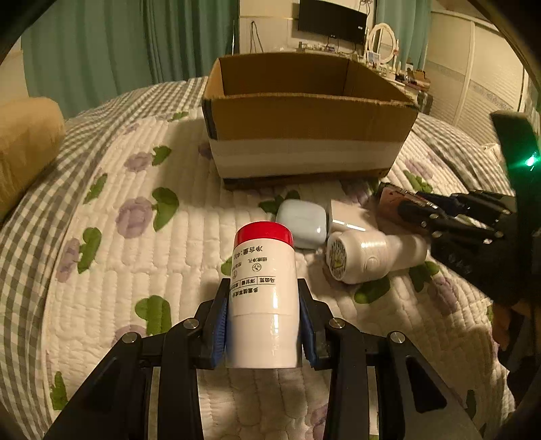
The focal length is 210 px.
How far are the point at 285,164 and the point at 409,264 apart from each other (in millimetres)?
153

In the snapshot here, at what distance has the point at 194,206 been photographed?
0.19 meters

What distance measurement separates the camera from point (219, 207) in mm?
200

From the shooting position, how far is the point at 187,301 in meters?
0.14

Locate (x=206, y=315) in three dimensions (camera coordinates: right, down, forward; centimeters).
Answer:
(-2.4, 3.6, 8.2)

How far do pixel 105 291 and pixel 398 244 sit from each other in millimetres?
247

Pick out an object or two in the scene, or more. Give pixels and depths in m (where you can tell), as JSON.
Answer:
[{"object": "red cap", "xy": [263, 232], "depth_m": 0.105}, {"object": "open cardboard box", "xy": [304, 118], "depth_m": 0.151}, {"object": "tan pillow", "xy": [23, 142]}, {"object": "pale blue earbud case", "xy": [301, 219], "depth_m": 0.185}, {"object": "white block", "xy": [345, 219], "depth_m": 0.180}, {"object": "red case", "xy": [392, 199], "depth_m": 0.174}]

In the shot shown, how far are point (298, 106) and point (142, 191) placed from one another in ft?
0.56

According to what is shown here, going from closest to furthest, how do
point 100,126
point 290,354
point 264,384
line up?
1. point 290,354
2. point 264,384
3. point 100,126

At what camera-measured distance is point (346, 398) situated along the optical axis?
40mm

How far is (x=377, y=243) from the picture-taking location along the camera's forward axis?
14.5cm

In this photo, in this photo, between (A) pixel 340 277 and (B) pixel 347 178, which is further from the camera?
(B) pixel 347 178

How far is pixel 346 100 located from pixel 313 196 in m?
0.11

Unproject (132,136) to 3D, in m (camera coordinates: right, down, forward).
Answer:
(-0.207, -0.152, 0.259)

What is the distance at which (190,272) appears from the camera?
0.504 ft

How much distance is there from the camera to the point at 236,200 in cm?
21.1

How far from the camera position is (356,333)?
0.222 feet

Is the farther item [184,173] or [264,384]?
[184,173]
